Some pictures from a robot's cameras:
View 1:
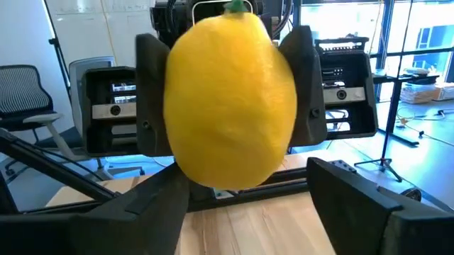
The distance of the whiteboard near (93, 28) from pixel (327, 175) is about 3.17 m.
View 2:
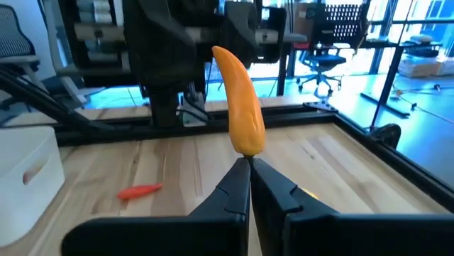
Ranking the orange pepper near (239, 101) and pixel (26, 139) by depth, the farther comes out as pixel (26, 139).
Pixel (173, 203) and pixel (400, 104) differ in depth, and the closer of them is pixel (173, 203).
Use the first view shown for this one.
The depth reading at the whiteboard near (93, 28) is 2.58 m.
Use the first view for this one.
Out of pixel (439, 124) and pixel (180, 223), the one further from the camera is pixel (439, 124).
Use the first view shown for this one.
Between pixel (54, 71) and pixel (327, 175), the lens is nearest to pixel (327, 175).
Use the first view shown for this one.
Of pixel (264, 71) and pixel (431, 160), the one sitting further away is pixel (431, 160).
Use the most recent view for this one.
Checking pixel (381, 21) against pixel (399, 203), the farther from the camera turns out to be pixel (381, 21).
